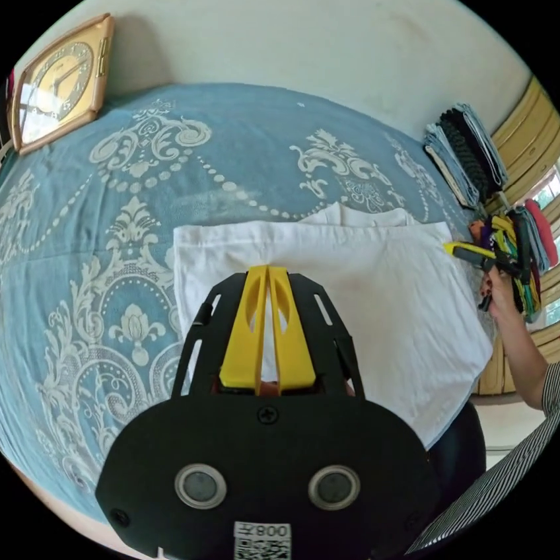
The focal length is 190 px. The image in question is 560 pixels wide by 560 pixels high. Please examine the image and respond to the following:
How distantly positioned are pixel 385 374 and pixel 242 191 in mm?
314

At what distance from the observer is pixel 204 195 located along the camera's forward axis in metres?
0.220

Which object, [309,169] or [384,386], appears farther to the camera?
[309,169]

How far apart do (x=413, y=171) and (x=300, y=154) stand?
0.467 meters

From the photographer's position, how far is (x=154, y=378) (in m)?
0.143

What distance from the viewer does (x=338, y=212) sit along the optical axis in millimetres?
244

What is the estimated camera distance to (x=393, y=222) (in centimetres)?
30.3

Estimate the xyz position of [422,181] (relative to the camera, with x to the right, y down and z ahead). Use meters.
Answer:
(0.490, -0.323, 0.467)

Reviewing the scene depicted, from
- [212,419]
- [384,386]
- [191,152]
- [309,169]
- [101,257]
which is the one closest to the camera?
[212,419]

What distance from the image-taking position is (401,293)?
255mm

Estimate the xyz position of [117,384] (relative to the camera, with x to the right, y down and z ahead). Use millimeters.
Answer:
(-163, 109, 125)

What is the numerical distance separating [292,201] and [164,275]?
19.8 cm

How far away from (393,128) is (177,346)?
110.7cm

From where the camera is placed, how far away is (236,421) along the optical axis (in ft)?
0.147

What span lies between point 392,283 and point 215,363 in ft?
0.898

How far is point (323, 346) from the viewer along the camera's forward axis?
0.074 metres

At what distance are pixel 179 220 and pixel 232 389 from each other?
0.209 meters

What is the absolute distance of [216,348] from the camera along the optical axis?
70 millimetres

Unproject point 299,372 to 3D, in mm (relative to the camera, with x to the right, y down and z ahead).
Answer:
(8, 35, 65)

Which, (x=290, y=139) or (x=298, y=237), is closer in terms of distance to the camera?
(x=298, y=237)

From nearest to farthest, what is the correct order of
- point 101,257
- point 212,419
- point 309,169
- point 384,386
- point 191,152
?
1. point 212,419
2. point 101,257
3. point 384,386
4. point 191,152
5. point 309,169

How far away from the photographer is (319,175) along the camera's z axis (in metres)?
0.296

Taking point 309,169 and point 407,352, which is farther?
point 309,169
